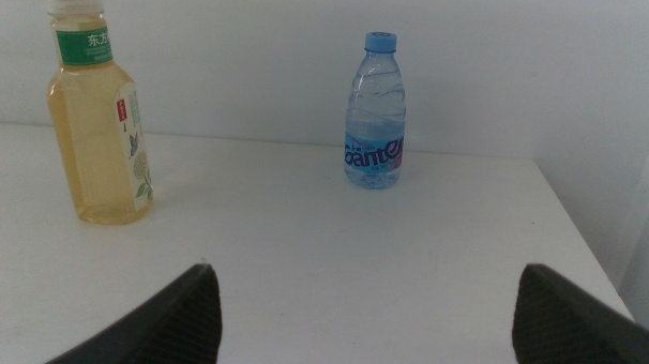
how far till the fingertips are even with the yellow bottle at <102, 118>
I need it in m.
0.293 m.
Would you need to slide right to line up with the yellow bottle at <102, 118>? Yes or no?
no
